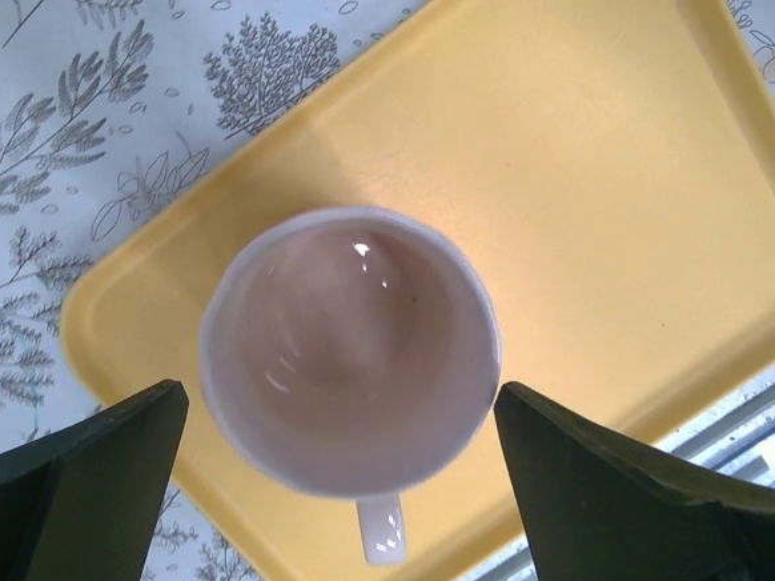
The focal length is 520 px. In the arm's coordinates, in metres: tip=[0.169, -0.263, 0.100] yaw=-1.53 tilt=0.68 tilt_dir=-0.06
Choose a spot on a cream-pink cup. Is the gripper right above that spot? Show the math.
Cream-pink cup: pixel (350, 347)
Spot straight below the gripper: (328, 335)
Error right in the image ≈ 0.010 m
Error up in the image ≈ -0.005 m
Image right, in the arm's axes = (cos(yaw), sin(yaw)) = (cos(-1.53), sin(-1.53)) = (0.041, -0.999)
Image up, in the arm's axes = (-sin(yaw), cos(yaw)) = (0.999, 0.041)
Move = error right * image right + error up * image up = 0.010 * (0.041, -0.999) + (-0.005) * (0.999, 0.041) = (-0.005, -0.010) m
New position = tip + move = (0.169, -0.263) + (-0.005, -0.010) = (0.164, -0.273) m
Distance to move = sqrt((-0.005)^2 + (-0.010)^2) = 0.011 m
Lined up (within 0.02 m)? 0.011 < 0.02, so yes
